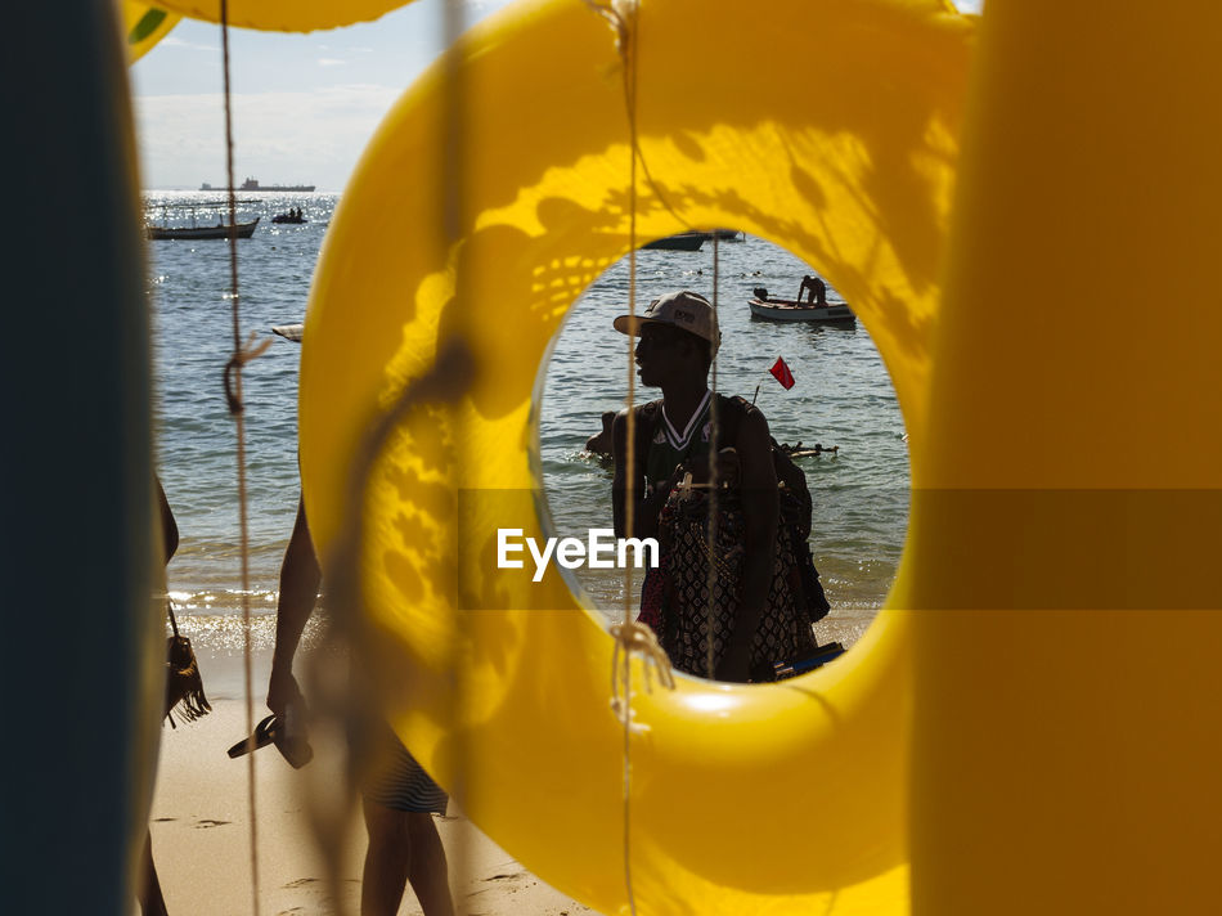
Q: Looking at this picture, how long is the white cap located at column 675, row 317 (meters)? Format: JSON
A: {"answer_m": 0.25}
